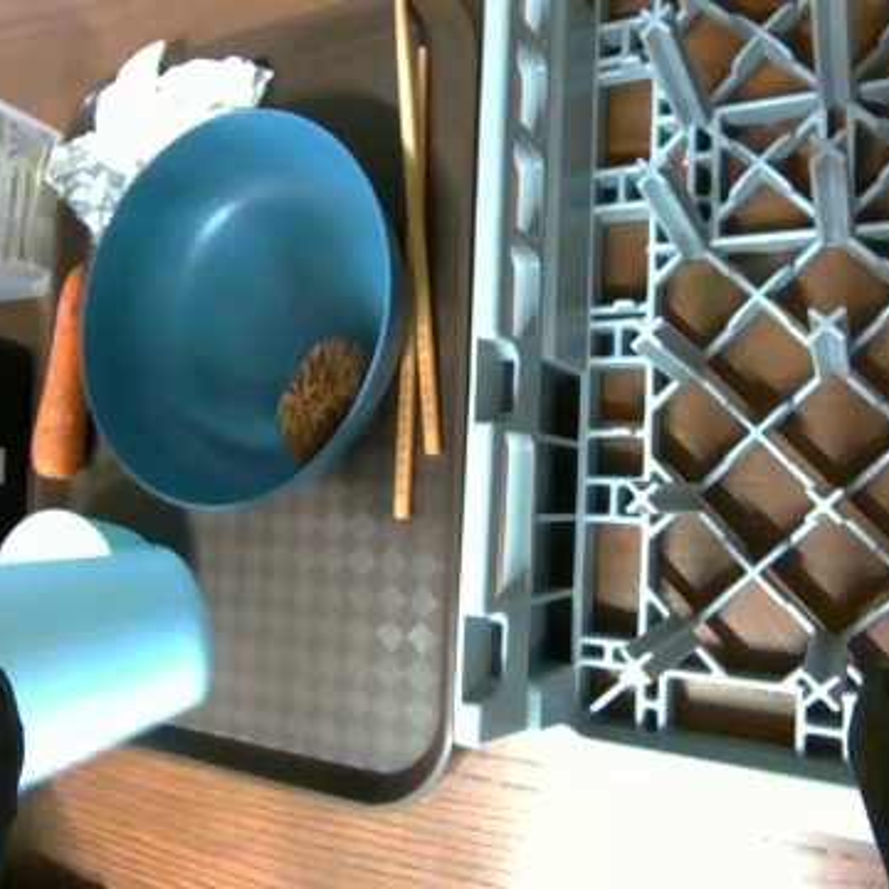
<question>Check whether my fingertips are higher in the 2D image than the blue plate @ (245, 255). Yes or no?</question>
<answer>No.</answer>
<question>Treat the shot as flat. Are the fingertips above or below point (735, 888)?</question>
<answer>Above.</answer>
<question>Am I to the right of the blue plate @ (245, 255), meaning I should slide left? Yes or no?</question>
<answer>Yes.</answer>
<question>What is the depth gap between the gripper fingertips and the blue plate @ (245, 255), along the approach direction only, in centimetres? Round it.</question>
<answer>38 centimetres.</answer>
